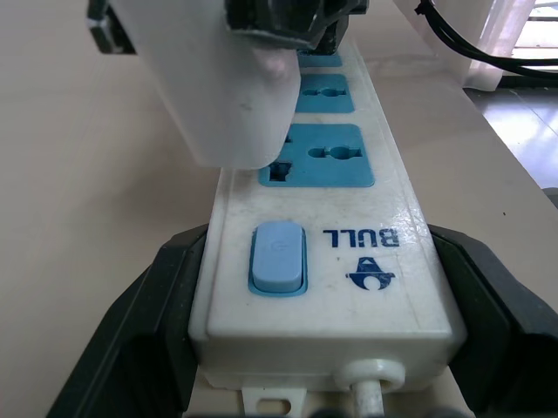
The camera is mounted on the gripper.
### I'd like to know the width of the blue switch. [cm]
~1.2 cm

